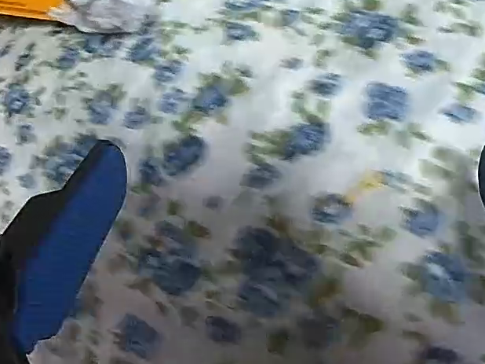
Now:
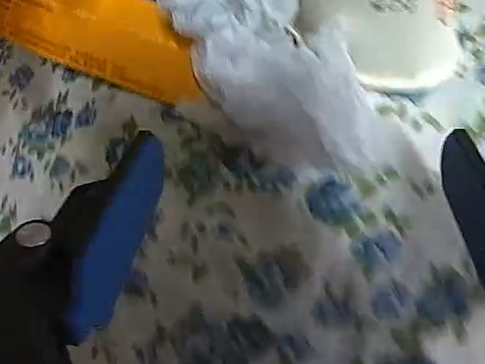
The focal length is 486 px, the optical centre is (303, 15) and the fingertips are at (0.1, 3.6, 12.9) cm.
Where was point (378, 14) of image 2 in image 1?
out of view
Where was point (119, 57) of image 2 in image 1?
out of view
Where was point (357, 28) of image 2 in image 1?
out of view
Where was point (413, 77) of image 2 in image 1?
out of view
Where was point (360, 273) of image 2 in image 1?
[153, 89]
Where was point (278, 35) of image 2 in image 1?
out of view
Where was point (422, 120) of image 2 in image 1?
out of view
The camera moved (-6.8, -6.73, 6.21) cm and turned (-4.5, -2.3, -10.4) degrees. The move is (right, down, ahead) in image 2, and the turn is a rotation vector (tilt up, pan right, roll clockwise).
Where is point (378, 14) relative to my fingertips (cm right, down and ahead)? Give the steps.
In image 1: out of view, so can't triangulate
Depth ≈ 14.1 cm
Right of the camera = (x - centre x) * depth / focal length = (378 - 303) * 14.1 / 486 = 2.2 cm
Down from the camera = (y - centre y) * depth / focal length = (14 - 15) * 14.1 / 486 = 0.0 cm
Offset = (right, down, depth) - fingertips = (2.2, 0.0, 14.1) - (0.1, 3.6, 12.9) = (2.1, -3.6, 1.2) cm
Between the fingers? no
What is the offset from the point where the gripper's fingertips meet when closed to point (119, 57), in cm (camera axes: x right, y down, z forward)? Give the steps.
In image 1: out of view, so can't triangulate
Depth ≈ 15.9 cm
Right of the camera ≈ -6.4 cm
Down from the camera ≈ 1.5 cm
Offset = (right, down, depth) - fingertips = (-6.4, 1.5, 15.9) - (0.1, 3.6, 12.9) = (-6.5, -2.1, 3.0) cm
Between the fingers? no
